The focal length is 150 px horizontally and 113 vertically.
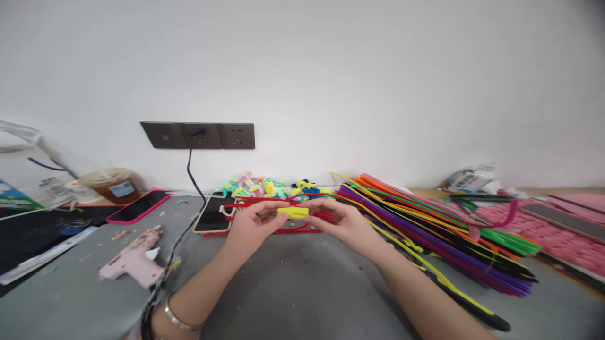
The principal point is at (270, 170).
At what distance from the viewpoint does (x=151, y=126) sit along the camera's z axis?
331 mm

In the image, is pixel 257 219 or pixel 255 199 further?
pixel 255 199

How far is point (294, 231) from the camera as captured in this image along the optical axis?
12.44 inches

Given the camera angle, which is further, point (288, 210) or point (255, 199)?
point (255, 199)

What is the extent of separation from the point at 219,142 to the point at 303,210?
287 millimetres

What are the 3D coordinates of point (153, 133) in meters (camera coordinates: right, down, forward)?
(-0.272, -0.114, 0.343)

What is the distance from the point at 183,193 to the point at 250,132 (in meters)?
0.325

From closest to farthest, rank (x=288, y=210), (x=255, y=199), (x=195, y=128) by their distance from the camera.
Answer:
(x=288, y=210)
(x=195, y=128)
(x=255, y=199)

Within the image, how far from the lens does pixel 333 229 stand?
0.681 feet

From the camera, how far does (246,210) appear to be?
234mm

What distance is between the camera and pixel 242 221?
0.723ft

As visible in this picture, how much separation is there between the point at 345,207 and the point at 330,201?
0.024 m

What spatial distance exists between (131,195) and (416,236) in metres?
0.711

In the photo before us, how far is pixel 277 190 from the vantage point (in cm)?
39.8

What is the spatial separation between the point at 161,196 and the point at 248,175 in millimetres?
344

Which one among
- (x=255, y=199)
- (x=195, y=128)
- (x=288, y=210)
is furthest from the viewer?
(x=255, y=199)

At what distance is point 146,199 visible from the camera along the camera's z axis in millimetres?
482

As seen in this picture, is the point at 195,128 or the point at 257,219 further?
the point at 195,128

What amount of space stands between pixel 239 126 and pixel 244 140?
0.045 metres

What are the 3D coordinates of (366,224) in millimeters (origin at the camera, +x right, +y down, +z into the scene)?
(135, 99, 207)

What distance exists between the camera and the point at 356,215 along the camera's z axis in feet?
0.707

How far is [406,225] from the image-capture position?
0.291m

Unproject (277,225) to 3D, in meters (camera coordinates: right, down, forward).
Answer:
(0.010, 0.106, 0.217)
